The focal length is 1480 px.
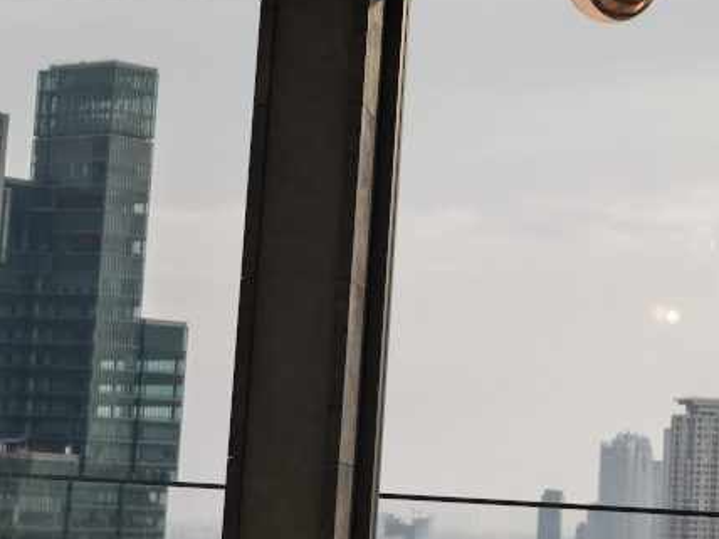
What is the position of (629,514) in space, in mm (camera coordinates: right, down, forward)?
(893, 811, 4840)

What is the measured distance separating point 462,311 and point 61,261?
4.93 ft

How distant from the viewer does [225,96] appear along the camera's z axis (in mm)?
5452

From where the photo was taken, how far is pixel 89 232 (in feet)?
18.0

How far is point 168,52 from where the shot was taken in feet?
18.2

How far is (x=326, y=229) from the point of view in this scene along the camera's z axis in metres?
4.99

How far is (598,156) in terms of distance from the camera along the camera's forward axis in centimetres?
510

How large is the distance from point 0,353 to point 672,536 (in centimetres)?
250

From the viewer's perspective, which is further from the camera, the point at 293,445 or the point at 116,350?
the point at 116,350

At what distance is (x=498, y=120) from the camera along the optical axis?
5202mm

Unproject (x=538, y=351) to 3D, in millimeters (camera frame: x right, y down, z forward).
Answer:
(607, 280, 5015)

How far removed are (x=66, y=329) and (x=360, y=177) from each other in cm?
127

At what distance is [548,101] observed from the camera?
517 centimetres

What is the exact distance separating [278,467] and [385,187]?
3.48 feet

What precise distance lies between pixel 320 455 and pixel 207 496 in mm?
560

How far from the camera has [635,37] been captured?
5147 mm

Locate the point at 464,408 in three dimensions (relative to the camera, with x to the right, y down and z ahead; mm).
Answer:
(359, 476, 5035)

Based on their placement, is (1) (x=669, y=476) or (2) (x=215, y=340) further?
(2) (x=215, y=340)

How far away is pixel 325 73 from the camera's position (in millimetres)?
5093

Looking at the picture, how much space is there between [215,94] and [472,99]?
3.09 ft
